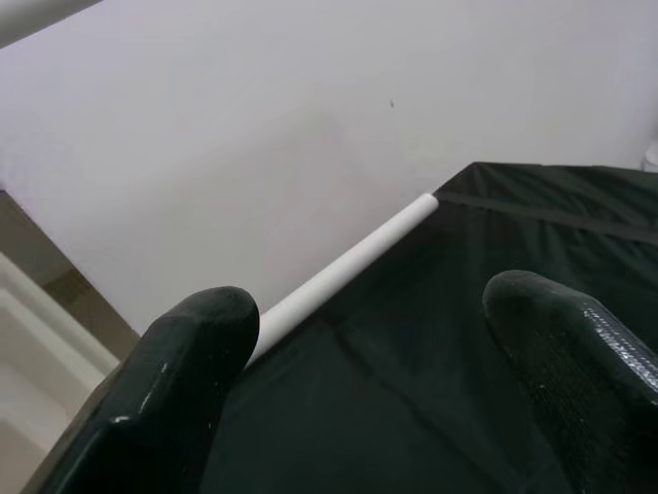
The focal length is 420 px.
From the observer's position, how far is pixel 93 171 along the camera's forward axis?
49.4cm

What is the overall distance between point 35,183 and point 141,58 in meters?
0.189

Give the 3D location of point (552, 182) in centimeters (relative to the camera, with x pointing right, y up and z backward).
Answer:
(28.1, 8.3, -53.9)

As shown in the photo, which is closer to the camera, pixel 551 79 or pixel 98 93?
pixel 98 93

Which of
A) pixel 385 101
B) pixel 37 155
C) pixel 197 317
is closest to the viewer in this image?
pixel 197 317

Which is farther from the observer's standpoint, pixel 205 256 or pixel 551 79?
pixel 551 79

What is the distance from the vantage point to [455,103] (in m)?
0.787

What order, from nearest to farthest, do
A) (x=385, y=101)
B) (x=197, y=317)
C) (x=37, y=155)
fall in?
(x=197, y=317), (x=37, y=155), (x=385, y=101)

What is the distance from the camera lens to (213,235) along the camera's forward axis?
587 millimetres

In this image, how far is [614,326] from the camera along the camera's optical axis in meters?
0.067

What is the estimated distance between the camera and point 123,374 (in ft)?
0.209

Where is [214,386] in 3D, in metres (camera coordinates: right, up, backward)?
(-0.022, -0.026, -0.077)

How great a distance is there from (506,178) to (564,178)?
0.257 ft

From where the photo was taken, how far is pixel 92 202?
50.0 centimetres

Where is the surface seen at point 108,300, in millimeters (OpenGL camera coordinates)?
(-290, -68, -535)

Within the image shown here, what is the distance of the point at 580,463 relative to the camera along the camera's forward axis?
2.71 inches

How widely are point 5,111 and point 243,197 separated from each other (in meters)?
0.280

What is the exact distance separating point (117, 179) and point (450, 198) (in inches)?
17.66

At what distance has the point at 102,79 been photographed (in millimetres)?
481

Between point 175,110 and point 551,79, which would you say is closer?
point 175,110

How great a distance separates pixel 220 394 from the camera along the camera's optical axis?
81 millimetres

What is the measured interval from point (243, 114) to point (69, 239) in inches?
10.62
